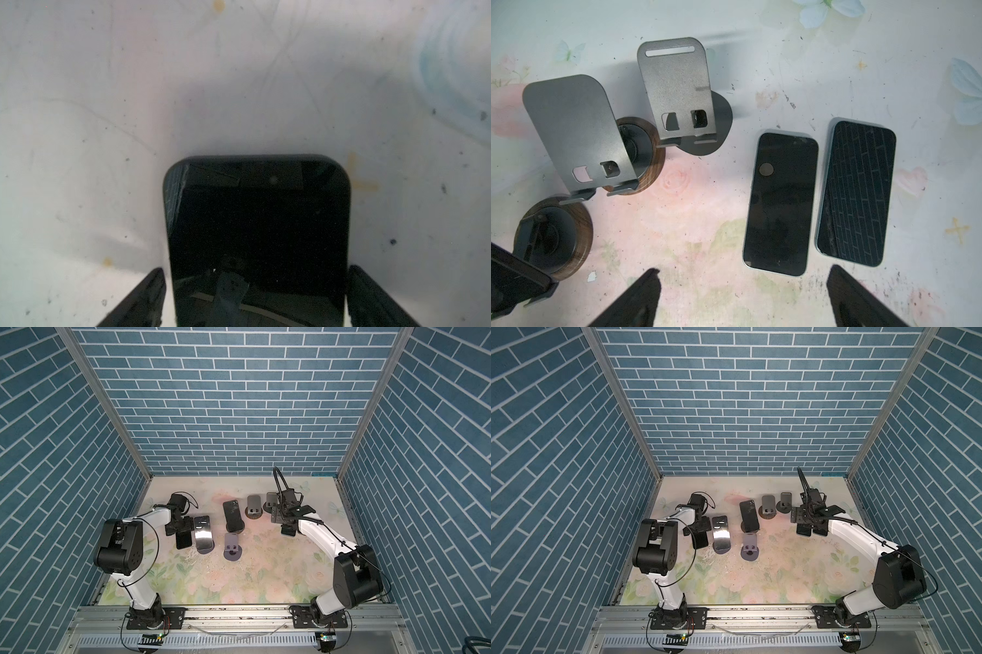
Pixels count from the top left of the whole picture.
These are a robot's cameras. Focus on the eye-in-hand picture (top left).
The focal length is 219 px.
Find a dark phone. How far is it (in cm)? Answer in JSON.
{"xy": [257, 224], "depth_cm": 8.9}
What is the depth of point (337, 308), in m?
0.09
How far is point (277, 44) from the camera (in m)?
0.08
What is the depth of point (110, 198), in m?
0.10
